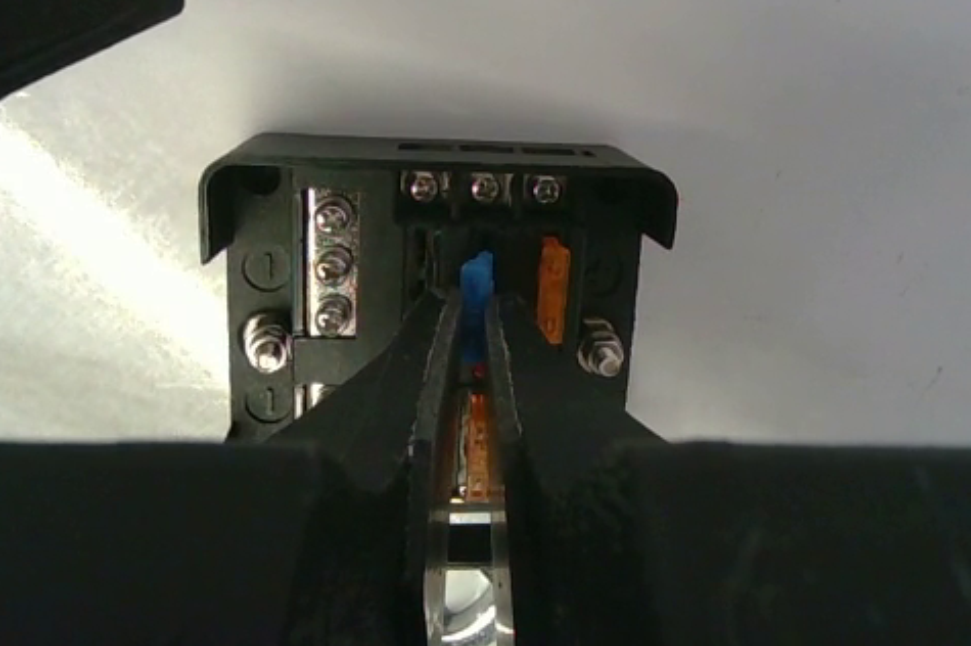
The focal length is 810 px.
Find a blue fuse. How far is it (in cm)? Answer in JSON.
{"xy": [477, 272], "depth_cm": 14.5}
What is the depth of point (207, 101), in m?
0.17
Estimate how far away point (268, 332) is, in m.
0.15
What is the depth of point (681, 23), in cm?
17.4
